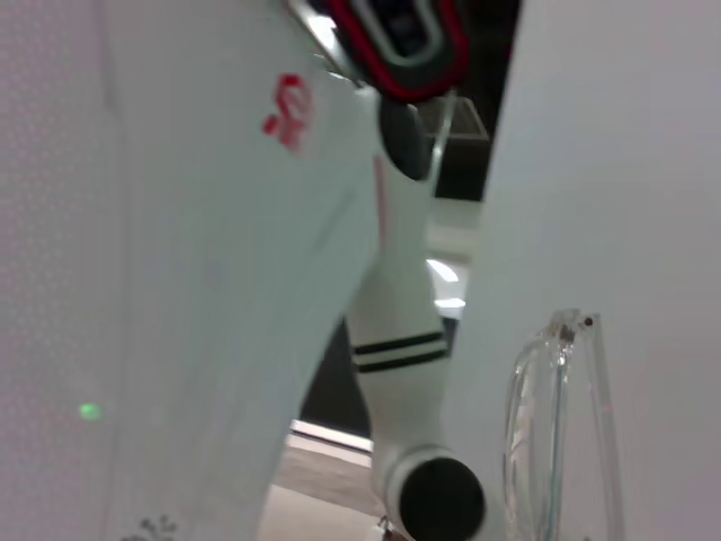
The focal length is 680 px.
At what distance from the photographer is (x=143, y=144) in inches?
7.81

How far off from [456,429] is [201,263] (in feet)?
2.02

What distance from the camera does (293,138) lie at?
0.27m

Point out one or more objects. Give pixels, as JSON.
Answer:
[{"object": "clear glasses", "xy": [558, 433]}]

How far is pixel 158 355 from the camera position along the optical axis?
0.739ft

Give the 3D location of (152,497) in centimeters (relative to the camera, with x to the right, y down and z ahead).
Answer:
(-7.5, 7.8, 23.9)

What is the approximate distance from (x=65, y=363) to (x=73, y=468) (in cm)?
3.4

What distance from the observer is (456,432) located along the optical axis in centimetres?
79.8

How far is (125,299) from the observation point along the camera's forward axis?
0.678 ft

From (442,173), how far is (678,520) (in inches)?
126.28

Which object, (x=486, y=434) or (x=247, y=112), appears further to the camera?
(x=486, y=434)

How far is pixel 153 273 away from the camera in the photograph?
0.21 m

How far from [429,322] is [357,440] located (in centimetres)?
443.2

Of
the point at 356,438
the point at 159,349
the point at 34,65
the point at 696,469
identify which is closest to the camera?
the point at 34,65

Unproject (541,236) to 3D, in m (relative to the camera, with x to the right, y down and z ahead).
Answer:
(0.205, -0.043, 0.808)

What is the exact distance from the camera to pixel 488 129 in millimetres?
3622

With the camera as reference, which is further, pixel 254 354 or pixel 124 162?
pixel 254 354

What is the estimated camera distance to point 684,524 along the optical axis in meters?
0.69
